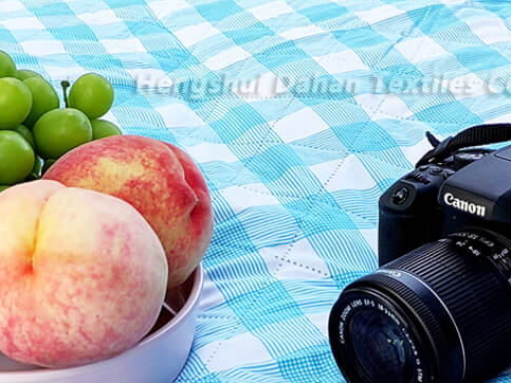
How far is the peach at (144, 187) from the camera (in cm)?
61.9
